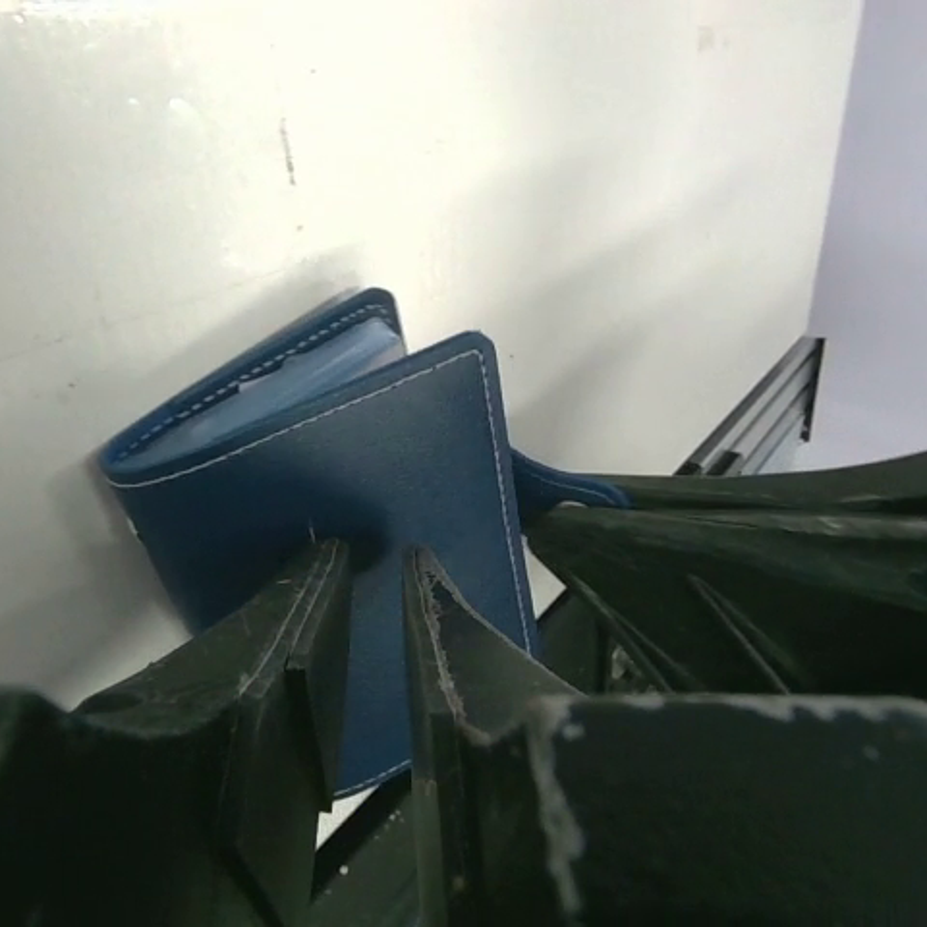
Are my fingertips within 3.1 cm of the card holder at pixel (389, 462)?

yes

